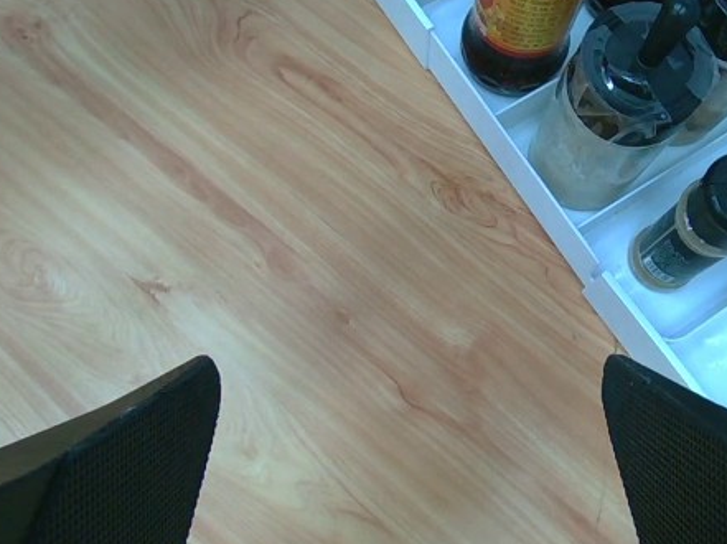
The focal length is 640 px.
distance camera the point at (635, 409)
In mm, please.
126 mm
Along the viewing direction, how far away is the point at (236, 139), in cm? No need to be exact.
40 cm
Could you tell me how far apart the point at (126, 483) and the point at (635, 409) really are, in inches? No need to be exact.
4 in
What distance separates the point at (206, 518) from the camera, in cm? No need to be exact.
34 cm
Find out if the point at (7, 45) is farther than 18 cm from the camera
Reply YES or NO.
YES
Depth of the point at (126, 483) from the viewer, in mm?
105 mm
